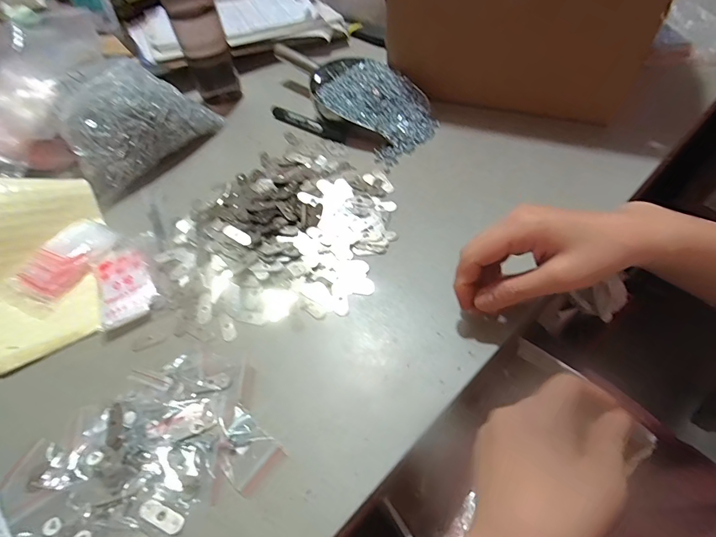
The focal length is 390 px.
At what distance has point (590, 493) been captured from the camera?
21.9 cm

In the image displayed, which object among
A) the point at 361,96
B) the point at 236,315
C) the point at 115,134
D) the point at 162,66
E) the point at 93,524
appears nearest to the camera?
the point at 93,524

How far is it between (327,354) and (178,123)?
1.232 ft

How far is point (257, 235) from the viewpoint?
403mm

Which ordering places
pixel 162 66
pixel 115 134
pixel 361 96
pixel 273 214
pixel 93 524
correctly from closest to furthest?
pixel 93 524 < pixel 273 214 < pixel 115 134 < pixel 361 96 < pixel 162 66

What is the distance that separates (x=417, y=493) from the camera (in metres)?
0.38

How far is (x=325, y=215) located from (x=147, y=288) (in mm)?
192

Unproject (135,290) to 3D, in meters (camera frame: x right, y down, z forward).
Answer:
(-0.213, 0.021, 0.376)

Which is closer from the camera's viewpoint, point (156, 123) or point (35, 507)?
point (35, 507)

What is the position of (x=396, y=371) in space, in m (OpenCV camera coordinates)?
(0.032, 0.085, 0.322)

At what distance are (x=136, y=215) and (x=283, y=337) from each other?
0.25 m

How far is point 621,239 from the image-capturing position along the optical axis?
27.4cm

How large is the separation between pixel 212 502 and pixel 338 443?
9.4cm

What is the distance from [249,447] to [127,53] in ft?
1.93

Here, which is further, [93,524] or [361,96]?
[361,96]

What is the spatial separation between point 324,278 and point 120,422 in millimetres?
203

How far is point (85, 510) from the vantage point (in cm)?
27.2

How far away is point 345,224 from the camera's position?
1.380 feet

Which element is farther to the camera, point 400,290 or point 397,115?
point 397,115

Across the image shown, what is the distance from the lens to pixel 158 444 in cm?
29.2

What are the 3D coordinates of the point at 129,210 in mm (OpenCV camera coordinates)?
(-269, -68, 462)

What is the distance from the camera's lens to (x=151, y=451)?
0.952ft

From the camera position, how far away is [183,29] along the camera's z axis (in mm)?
531
